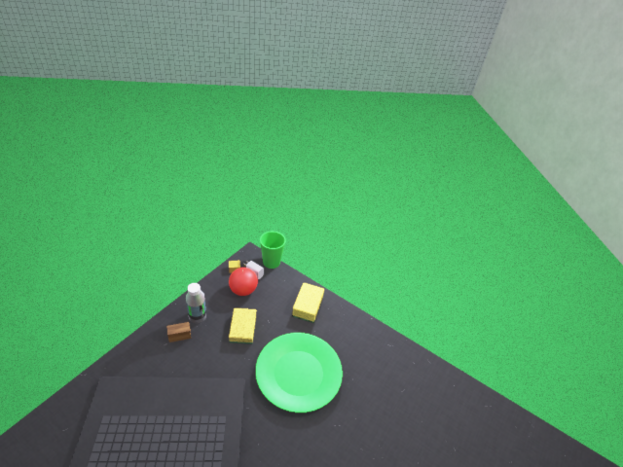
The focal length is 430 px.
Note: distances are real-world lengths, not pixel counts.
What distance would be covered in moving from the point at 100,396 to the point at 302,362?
1.534 ft

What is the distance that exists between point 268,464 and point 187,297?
43.6 centimetres

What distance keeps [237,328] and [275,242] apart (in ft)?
1.014

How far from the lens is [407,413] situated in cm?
101.1

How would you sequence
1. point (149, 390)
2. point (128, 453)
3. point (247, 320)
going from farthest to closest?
point (247, 320)
point (149, 390)
point (128, 453)

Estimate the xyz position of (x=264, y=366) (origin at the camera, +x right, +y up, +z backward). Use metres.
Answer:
(-0.116, -0.327, -1.048)

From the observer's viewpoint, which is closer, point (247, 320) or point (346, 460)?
point (346, 460)

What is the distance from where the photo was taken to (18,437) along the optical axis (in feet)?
2.913

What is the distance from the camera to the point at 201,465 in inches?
34.32

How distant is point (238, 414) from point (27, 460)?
422 millimetres

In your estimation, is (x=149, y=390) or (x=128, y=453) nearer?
(x=128, y=453)

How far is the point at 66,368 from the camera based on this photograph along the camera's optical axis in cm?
187.0

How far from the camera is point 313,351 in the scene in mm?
1099

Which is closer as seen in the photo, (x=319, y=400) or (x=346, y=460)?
(x=346, y=460)

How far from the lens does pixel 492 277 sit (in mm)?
2545

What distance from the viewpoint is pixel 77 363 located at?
1.892 meters

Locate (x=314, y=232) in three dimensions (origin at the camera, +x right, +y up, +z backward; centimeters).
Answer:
(2.2, 0.9, -268.5)

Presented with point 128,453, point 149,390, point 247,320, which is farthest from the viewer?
point 247,320

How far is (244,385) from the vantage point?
3.312 ft

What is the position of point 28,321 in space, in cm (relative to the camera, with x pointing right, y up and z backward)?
(-134.2, -41.8, -202.0)

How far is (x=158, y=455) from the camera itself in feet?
2.877

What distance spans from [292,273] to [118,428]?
23.74 inches

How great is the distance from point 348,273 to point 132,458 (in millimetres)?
1702
